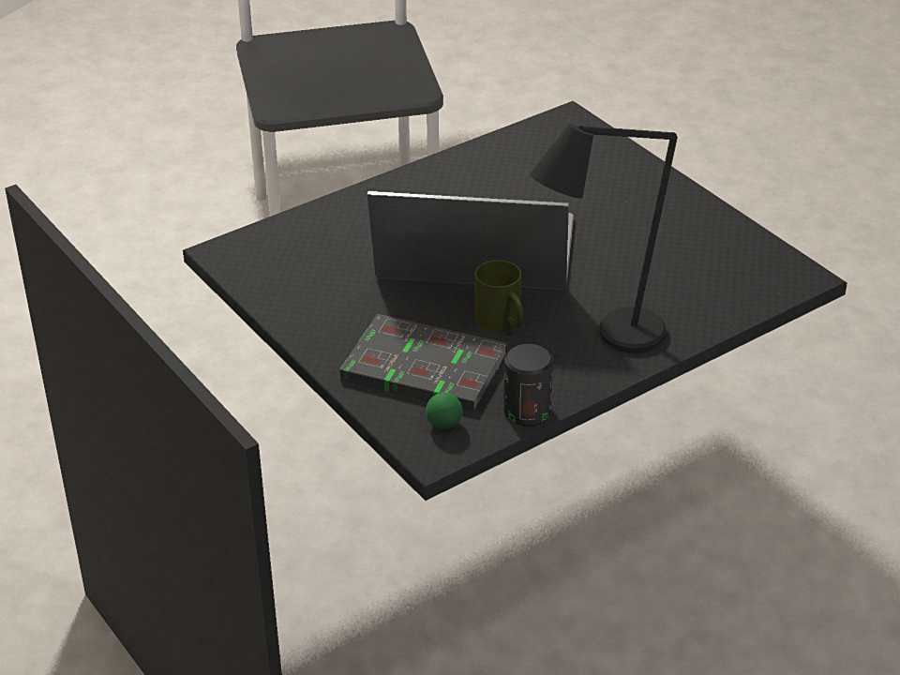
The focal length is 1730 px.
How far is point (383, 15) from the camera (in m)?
5.26
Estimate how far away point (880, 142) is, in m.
4.66
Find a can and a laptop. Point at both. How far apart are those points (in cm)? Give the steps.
Can: at (528, 384), depth ≈ 263.0 cm
Laptop: at (469, 238), depth ≈ 288.3 cm
Difference in the image plane ≈ 25.2 cm
Depth difference = 288.3 - 263.0 = 25.3 cm
Distance = √(difference in the image plane² + depth difference²) = √(25.2² + 25.3²) = 35.7 cm
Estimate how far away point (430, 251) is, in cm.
291.9
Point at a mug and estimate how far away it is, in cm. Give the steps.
Position in the image: (498, 296)
Edges: (498, 260), (498, 331)
Size in pixels = 331 - 260 = 71 px
Actual size ≈ 12.0 cm
Depth = focal length × actual size / size in pixels = 1730 × 12.0 / 71 = 292.4 cm
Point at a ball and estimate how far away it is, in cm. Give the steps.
Position in the image: (443, 411)
Edges: (426, 411), (461, 411)
Size in pixels = 461 - 426 = 35 px
Actual size ≈ 5.5 cm
Depth = focal length × actual size / size in pixels = 1730 × 5.5 / 35 = 271.9 cm
